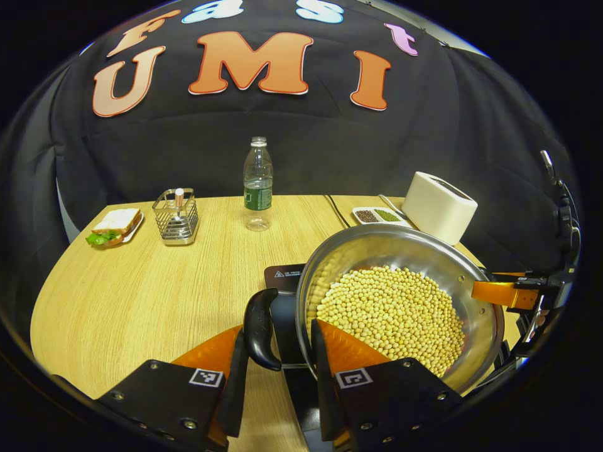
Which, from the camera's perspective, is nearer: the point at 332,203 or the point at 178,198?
the point at 178,198

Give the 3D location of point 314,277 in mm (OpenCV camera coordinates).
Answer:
(12, 52, 173)

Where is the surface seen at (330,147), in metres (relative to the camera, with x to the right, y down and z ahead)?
(0.103, -0.293, 0.618)

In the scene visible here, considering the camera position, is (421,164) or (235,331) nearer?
(235,331)

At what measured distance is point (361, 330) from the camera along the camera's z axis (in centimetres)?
17.0

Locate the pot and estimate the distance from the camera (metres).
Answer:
(401, 307), 0.197 metres

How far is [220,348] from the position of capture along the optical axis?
92 millimetres

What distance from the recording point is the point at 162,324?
207mm

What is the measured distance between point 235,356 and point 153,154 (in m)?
0.70

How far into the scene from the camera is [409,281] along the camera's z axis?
0.23m

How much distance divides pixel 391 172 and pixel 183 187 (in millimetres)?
773

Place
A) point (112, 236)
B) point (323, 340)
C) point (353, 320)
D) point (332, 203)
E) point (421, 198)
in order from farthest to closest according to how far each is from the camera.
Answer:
1. point (332, 203)
2. point (421, 198)
3. point (112, 236)
4. point (353, 320)
5. point (323, 340)

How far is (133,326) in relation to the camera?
184mm

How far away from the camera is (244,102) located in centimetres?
47.7

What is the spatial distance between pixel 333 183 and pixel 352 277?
52.4 cm

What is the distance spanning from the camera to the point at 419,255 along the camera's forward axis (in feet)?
0.79

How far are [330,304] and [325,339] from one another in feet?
0.28

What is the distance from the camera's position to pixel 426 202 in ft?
1.52
